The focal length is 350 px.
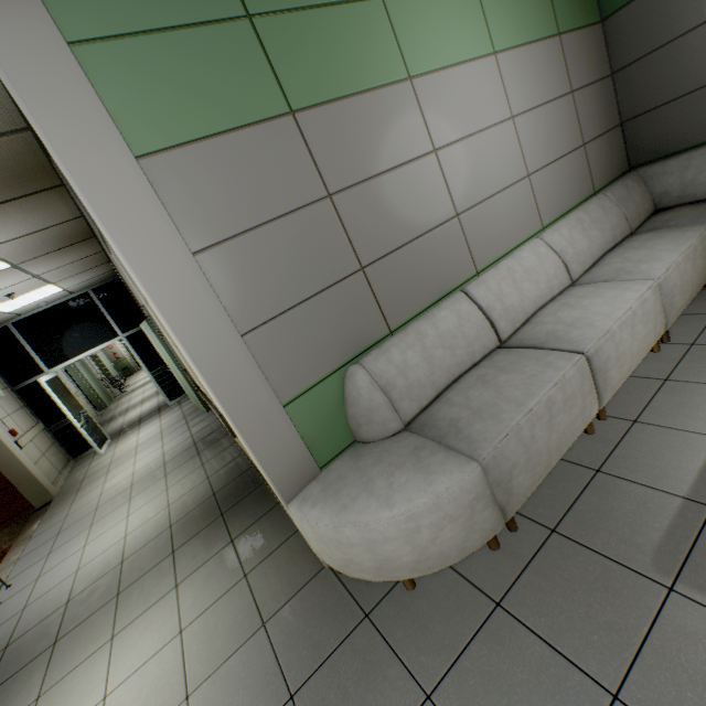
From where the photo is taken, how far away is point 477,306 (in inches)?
106

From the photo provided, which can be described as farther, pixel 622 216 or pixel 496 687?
pixel 622 216

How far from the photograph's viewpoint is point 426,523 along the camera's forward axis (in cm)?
171

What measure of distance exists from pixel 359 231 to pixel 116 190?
4.43ft

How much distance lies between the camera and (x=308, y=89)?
2.13 metres

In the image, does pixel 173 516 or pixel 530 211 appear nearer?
pixel 530 211

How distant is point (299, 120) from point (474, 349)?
1879 mm

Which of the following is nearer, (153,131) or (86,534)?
(153,131)

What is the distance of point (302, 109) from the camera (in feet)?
6.97

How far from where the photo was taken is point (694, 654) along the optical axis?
129 cm

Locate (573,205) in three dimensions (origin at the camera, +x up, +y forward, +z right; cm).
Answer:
(148, 355, 221)

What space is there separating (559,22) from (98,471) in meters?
9.19

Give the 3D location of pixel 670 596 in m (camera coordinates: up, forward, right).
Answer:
(-1.01, 1.46, 1.31)

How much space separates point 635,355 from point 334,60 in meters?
2.82

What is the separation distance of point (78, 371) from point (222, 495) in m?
13.0

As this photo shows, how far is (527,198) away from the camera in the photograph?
3.20 metres

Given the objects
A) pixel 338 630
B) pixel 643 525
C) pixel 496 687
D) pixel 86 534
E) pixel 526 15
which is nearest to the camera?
pixel 496 687

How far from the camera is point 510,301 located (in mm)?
2771

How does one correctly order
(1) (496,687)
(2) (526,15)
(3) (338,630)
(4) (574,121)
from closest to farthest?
(1) (496,687)
(3) (338,630)
(2) (526,15)
(4) (574,121)

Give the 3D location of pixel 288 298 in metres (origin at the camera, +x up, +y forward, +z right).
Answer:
(0.33, 2.15, -0.39)

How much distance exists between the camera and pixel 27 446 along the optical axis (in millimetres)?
6660

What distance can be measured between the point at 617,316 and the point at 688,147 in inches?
109

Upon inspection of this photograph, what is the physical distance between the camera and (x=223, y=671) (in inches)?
79.8
